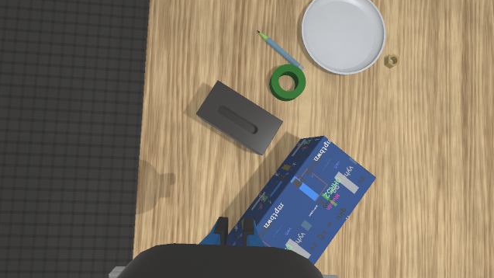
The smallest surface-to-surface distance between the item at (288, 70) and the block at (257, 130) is 1.6 inches.
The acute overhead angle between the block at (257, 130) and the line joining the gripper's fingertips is 30 deg.
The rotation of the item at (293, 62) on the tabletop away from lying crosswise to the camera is 40 deg.
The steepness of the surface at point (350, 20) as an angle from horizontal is 0 deg.
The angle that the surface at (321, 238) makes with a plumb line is 90 deg.
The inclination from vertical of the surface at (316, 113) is 90 deg.
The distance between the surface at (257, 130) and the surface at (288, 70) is 4.6 inches.
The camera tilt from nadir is 5 deg.
